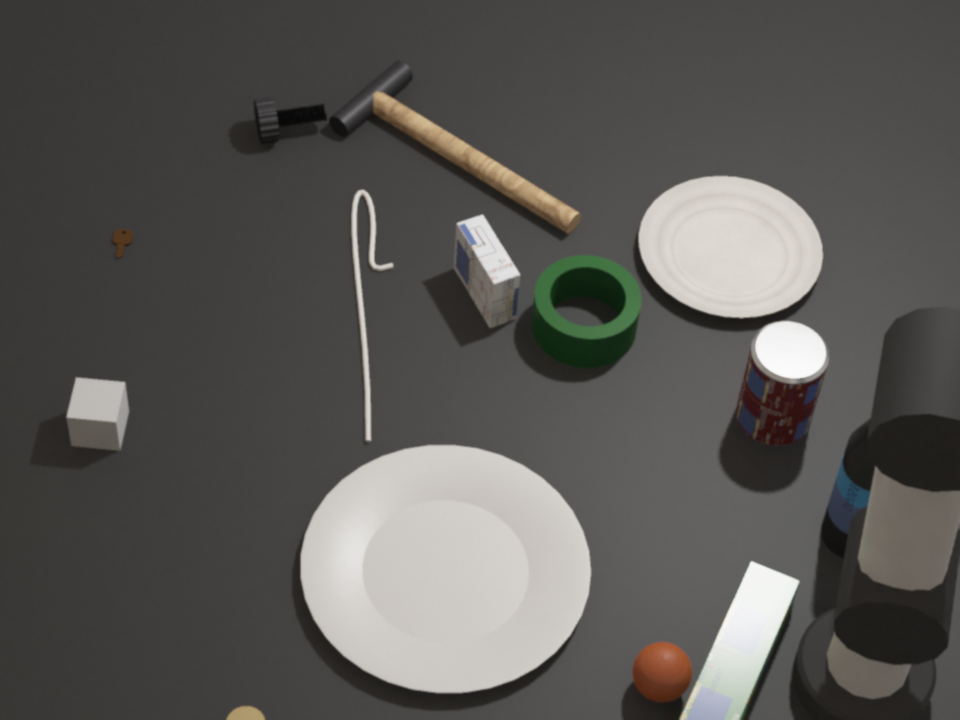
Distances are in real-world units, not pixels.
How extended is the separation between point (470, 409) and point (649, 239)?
28.2cm

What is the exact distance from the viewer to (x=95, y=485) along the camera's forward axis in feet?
6.796

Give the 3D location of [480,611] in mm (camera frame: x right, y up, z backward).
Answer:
(0, -230, -2004)

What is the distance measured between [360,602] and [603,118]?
0.669m

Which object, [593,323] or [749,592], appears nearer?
[749,592]

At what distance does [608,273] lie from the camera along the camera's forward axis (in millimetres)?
2198

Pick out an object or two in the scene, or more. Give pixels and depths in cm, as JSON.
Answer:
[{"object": "plate", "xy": [730, 246], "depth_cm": 228.4}]

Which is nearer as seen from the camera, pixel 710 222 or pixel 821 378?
pixel 821 378

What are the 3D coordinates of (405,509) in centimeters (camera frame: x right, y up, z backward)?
(-7.0, -14.1, -206.7)

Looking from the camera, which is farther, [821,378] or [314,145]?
[314,145]

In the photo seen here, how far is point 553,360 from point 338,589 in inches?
13.57

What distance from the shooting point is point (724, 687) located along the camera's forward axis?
1.931 metres

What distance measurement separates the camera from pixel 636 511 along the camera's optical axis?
2083 millimetres

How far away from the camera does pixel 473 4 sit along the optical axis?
2.490 m

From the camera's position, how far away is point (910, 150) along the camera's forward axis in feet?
7.826

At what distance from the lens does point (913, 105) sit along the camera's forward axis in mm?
2427

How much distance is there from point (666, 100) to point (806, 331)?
43.1 cm

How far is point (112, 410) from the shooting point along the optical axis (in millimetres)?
2067
